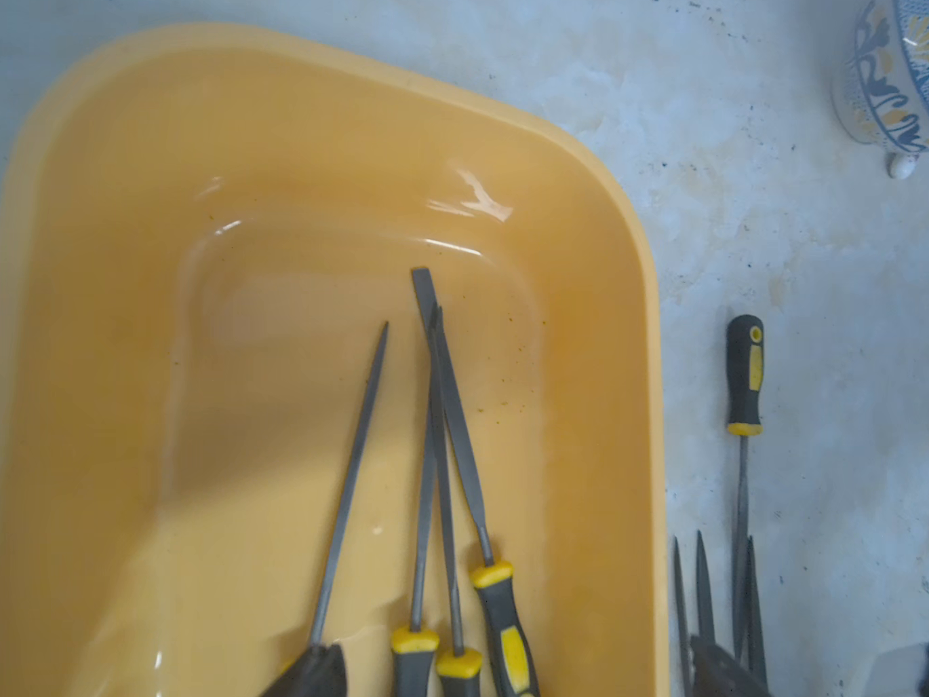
Tell me whether the jaws would still fall short of the yellow storage box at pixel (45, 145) once pushed 0.08 meters along their axis. (Y/N) -> N
Which way is the yellow storage box from the gripper, left or right? -> Relative to my fingers, the yellow storage box is on my left.
In the wrist image, what vertical offset does the yellow storage box have from the end effector's pointing axis? -> In the gripper's own frame, the yellow storage box's up/down displacement from the approach line is 0.089 meters up.
